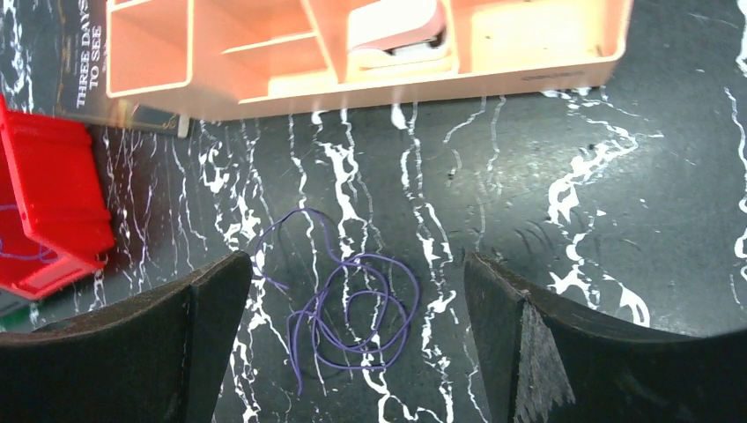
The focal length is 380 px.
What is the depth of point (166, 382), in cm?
8.8
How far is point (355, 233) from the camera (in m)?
0.292
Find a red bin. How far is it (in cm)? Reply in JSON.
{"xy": [55, 216], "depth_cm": 35.5}
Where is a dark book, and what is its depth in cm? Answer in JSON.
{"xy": [84, 105], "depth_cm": 41.4}
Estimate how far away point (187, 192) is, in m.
0.365
